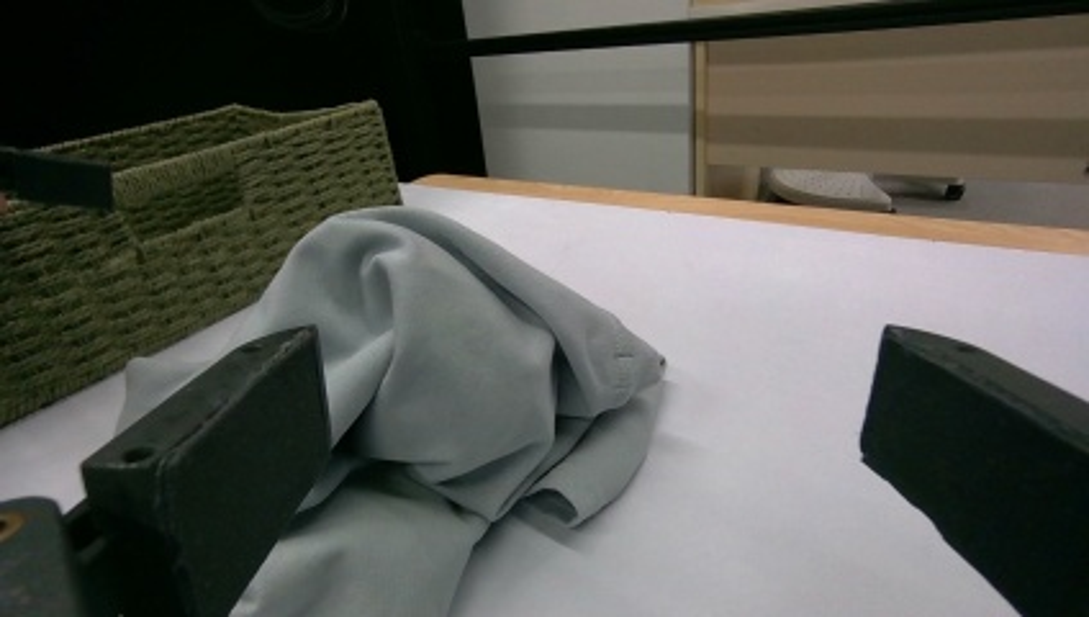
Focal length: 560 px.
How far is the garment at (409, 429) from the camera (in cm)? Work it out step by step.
Physical span ≈ 13.6 cm
Opposite edges: (291, 253), (481, 537)
Span in pixels = √((481 − 291)² + (537 − 253)²) = 342 px
Distance from the camera = focal length × physical span / span in pixels = 560 × 13.6 / 342 = 22.3 cm
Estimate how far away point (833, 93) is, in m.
1.317
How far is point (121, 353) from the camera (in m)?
0.377
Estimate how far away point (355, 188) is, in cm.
50.3
